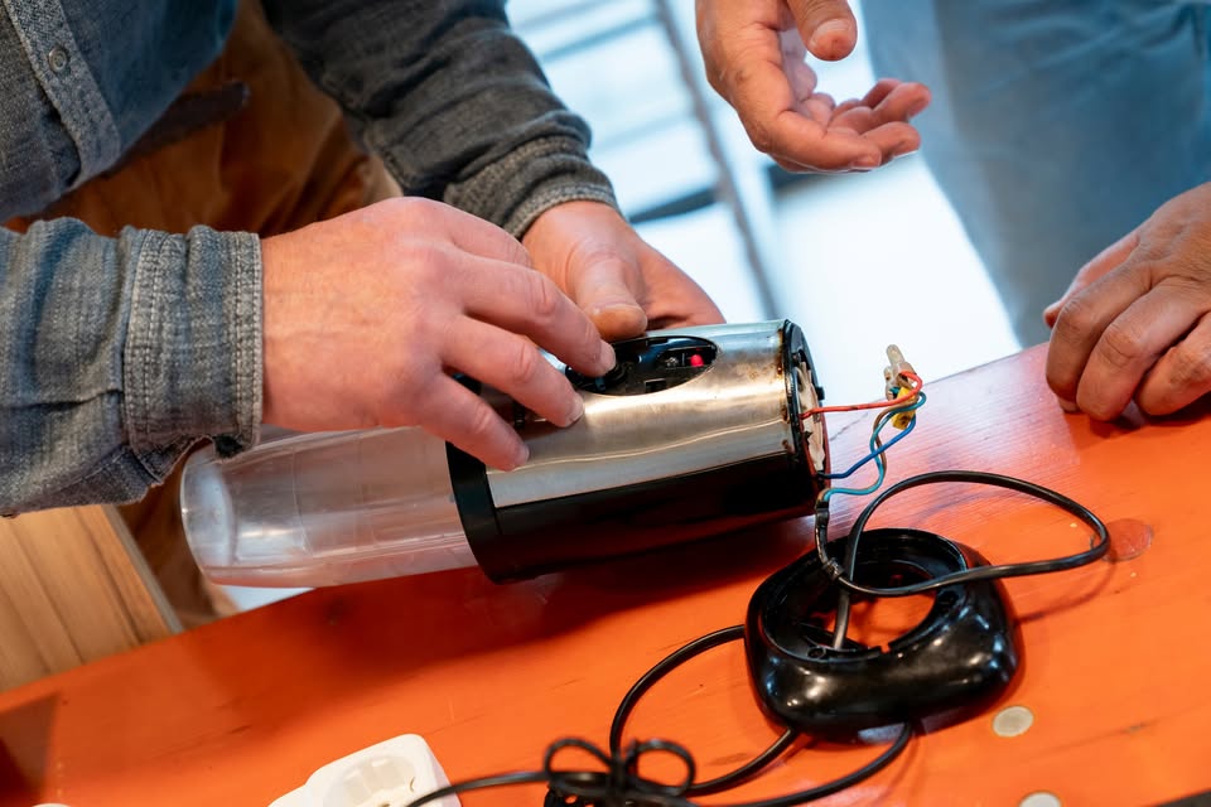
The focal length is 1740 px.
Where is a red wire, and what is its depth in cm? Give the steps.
Location: (873, 404)
Endpoints: (802, 419), (924, 385)
Size in the image = sqrt((924 - 802)^2 + (419 - 385)^2) = 127 px
True size: about 5.1 cm
Depth = focal length * true size / size in the image = 1740 * 5.1 / 127 = 69.9 cm
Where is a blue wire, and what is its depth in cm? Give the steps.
Location: (877, 452)
Endpoints: (826, 501), (924, 394)
Size in the image = sqrt((924 - 826)^2 + (501 - 394)^2) = 145 px
True size: about 6.0 cm
Depth = focal length * true size / size in the image = 1740 * 6.0 / 145 = 72.0 cm
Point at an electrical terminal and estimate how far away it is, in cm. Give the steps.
Location: (898, 383)
Endpoints: (893, 344), (902, 429)
Size in the image = sqrt((902 - 893)^2 + (429 - 344)^2) = 85 px
True size: about 3.5 cm
Depth = focal length * true size / size in the image = 1740 * 3.5 / 85 = 71.6 cm
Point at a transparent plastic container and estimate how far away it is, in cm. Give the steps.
Location: (323, 511)
Endpoints: (182, 516), (457, 506)
Size in the image = sqrt((457 - 182)^2 + (516 - 506)^2) = 275 px
True size: about 12.4 cm
Depth = focal length * true size / size in the image = 1740 * 12.4 / 275 = 78.5 cm
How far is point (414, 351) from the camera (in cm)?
68.2
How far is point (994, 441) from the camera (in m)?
0.764
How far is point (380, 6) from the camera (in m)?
0.961
